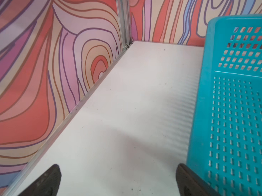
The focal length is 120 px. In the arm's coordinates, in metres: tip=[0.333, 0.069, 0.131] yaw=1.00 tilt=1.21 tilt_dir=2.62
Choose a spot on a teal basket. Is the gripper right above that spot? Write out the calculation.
Teal basket: at (241, 110)
Where the gripper would land: (127, 195)
Gap right in the image ≈ 0.226 m
Gap up in the image ≈ 0.117 m
Image right, in the arm's axes = (cos(yaw), sin(yaw)) = (cos(1.00), sin(1.00)) = (0.540, 0.841)
Image up, in the arm's axes = (-sin(yaw), cos(yaw)) = (-0.841, 0.540)
Move = gap right · image right + gap up · image up = 0.226 · (0.540, 0.841) + 0.117 · (-0.841, 0.540) = (0.024, 0.253) m
Target = tip + move = (0.333, 0.069) + (0.024, 0.253) = (0.357, 0.322) m
Length of the move = √(0.024² + 0.253²) = 0.254 m
Lined up (within 0.02 m)? 0.254 ≥ 0.02, so no
